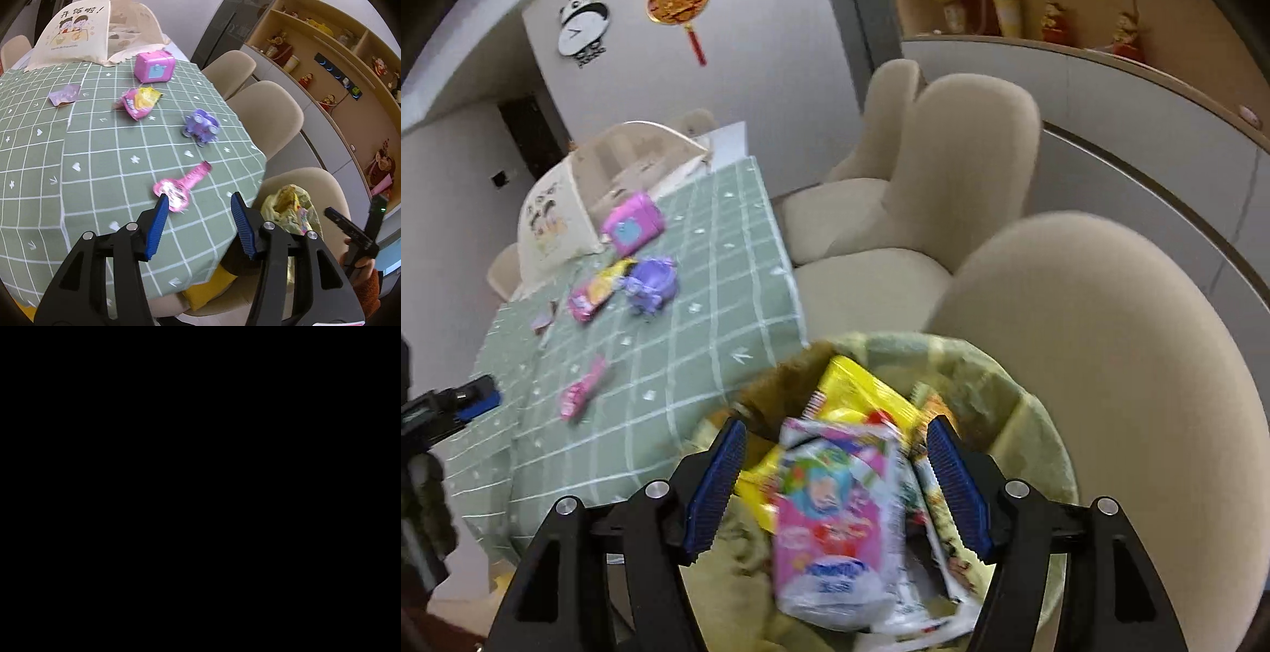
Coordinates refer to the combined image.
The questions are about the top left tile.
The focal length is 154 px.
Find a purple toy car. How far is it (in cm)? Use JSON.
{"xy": [201, 126], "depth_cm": 28.6}
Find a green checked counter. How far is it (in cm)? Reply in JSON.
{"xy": [100, 156], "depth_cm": 20.4}
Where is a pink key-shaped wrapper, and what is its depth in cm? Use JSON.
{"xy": [179, 185], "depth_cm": 22.0}
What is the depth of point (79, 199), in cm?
15.5
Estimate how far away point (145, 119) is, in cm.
28.5
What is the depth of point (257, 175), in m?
0.332
